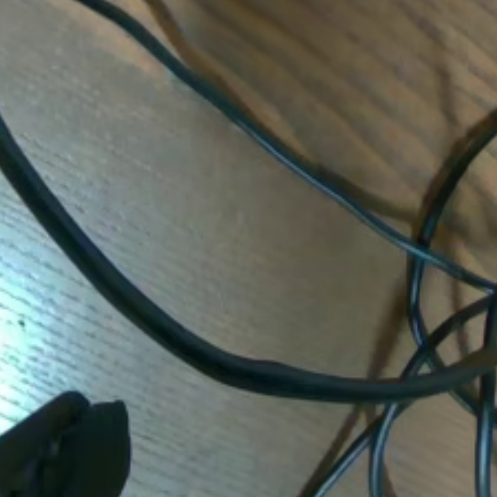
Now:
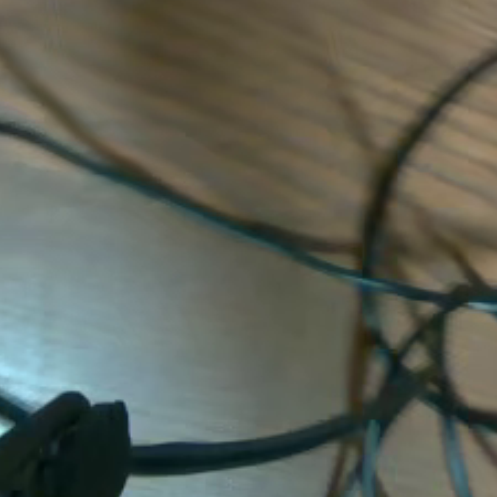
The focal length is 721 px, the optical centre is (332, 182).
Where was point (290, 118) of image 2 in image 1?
[383, 73]
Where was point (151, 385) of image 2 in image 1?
[186, 305]
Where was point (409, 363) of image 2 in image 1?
[438, 344]
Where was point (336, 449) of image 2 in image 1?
[349, 412]
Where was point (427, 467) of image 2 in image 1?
[430, 448]
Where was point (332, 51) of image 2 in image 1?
[439, 17]
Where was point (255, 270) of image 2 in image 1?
[313, 216]
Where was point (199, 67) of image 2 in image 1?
[308, 0]
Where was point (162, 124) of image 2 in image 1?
[258, 48]
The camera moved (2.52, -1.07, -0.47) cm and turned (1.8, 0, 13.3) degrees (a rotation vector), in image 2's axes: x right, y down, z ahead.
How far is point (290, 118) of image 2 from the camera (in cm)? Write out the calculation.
In image 1: (383, 73)
Lens distortion: small
With the camera's turn undone = (383, 73) rotated by (-1.8, 0, -13.3) degrees = (359, 87)
Shift in x = 359 - 290 = 69 px
Pixels from centre = 359 - 332 = 27 px
Depth = (focal length × move right - pixels from centre × move ahead) / shift = (721 × 2.52 - 27 × (-0.47)) / 69 = (1816.92 - (-12.69)) / 69 = 1829.61 / 69 = 26.5 cm
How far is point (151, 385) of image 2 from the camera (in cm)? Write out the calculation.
In image 1: (186, 305)
Lens distortion: small
With the camera's turn undone = (186, 305) rotated by (-1.8, 0, -13.3) degrees = (220, 359)
Shift in x = 220 - 151 = 69 px
Pixels from centre = 220 - 332 = -112 px
Depth = (focal length × move right - pixels from centre × move ahead) / shift = (721 × 2.52 - (-112) × (-0.47)) / 69 = (1816.92 - 52.64) / 69 = 1764.28 / 69 = 25.6 cm
